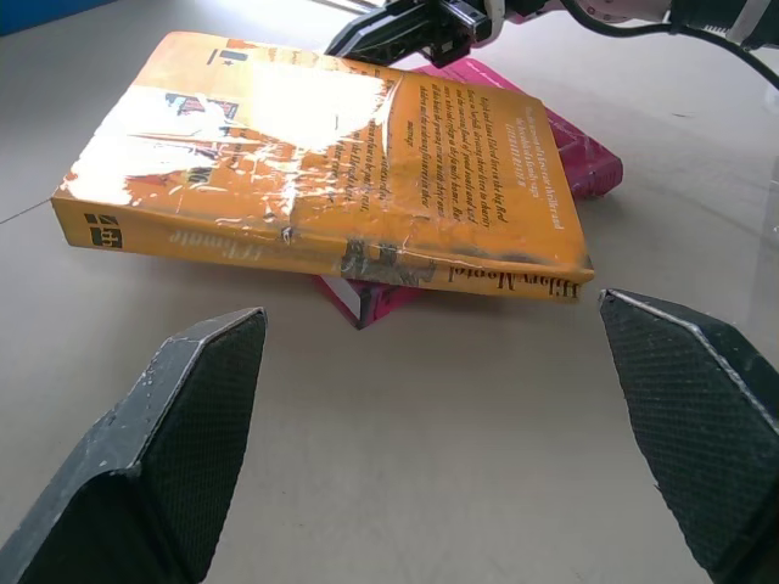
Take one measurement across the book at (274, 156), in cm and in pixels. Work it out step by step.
Real size ≈ 22.1 cm
Endpoints: (94, 134), (571, 194)
Apparent size = √((571 − 94)² + (194 − 134)²) = 481 px
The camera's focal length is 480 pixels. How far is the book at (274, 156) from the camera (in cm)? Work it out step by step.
Distance from the camera = focal length × real size / apparent size = 480 × 22.1 / 481 = 22.1 cm
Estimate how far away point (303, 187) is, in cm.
20.6
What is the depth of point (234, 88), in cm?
24.2
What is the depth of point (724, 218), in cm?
32.7
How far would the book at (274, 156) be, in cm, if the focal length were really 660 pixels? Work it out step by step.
Distance from the camera = focal length × real size / apparent size = 660 × 22.1 / 481 = 30.3 cm
